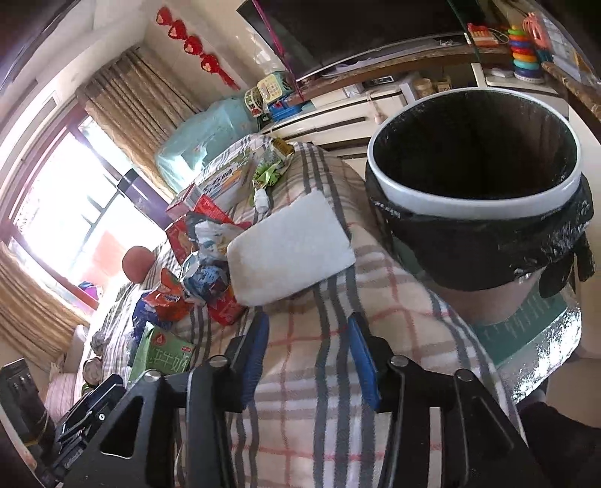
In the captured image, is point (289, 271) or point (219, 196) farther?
point (219, 196)

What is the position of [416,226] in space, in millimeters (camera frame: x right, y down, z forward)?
(69, -20, 132)

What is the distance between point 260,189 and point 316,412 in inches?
9.63

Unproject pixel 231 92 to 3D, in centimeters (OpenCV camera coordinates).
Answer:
(-64.2, -143.4, 155.5)

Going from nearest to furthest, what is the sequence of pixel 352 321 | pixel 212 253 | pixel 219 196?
pixel 352 321
pixel 212 253
pixel 219 196

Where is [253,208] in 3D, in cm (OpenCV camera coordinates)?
(-6.9, -6.5, 29.7)

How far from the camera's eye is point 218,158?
0.64 m

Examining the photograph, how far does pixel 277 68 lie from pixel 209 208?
1692 mm

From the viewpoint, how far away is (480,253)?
102mm

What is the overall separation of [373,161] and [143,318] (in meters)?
0.28

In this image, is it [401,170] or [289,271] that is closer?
[289,271]

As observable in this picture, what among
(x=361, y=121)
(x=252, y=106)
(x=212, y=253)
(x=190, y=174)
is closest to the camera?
(x=212, y=253)

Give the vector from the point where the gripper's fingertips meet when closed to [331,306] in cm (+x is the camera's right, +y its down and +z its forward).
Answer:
(1.5, -0.6, 1.3)

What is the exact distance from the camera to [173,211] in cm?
24.6

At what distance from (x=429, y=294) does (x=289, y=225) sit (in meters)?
0.10

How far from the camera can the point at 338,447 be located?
0.279ft

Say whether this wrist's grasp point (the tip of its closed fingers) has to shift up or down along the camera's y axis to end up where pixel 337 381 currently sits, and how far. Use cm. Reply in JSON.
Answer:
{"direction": "down", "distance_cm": 2.9}

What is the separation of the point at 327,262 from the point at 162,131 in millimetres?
2633

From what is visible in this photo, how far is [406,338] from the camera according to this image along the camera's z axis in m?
0.10

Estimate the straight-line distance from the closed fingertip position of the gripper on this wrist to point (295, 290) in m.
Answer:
0.02

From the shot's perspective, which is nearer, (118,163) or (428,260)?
(428,260)

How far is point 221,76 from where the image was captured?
1401 millimetres

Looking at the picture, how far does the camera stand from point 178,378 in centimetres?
6.9

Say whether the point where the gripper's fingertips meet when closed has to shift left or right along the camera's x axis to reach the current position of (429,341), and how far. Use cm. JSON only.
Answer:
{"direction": "right", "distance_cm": 6.0}

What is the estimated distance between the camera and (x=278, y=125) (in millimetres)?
1370

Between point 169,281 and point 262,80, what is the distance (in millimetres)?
1597

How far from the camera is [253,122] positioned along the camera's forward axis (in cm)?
153.2
